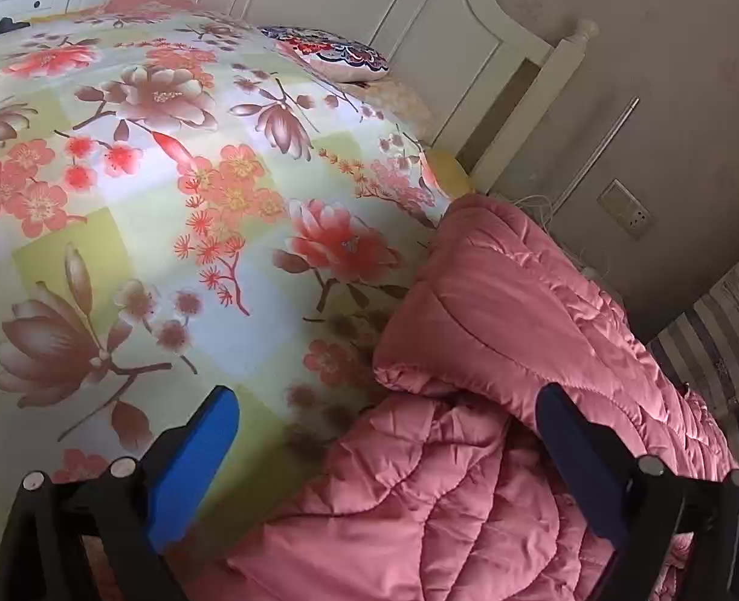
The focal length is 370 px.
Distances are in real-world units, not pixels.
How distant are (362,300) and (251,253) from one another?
0.247 ft

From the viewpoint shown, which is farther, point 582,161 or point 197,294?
point 582,161

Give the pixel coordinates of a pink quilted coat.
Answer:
[509,324]

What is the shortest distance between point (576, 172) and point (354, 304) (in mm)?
978

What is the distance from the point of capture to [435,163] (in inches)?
36.30

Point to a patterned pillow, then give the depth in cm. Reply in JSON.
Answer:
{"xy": [334, 51], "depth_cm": 72.1}

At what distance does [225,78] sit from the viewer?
0.813ft

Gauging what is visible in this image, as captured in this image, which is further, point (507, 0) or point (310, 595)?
point (507, 0)

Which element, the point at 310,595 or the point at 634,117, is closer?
the point at 310,595

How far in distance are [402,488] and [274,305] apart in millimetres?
119

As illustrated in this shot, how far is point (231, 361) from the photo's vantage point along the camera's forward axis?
0.554 feet

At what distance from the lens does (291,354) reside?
7.40 inches

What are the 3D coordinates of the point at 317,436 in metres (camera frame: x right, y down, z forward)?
(-0.024, 0.063, 0.164)

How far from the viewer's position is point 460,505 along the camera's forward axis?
0.447 ft

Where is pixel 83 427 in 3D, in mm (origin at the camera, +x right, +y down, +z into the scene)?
(-118, 53, 113)

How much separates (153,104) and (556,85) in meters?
0.990

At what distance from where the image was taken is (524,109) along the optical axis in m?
0.873

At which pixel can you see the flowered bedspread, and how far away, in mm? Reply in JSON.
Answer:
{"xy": [116, 190], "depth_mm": 162}

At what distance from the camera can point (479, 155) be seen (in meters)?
1.004

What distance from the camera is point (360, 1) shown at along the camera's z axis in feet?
2.894
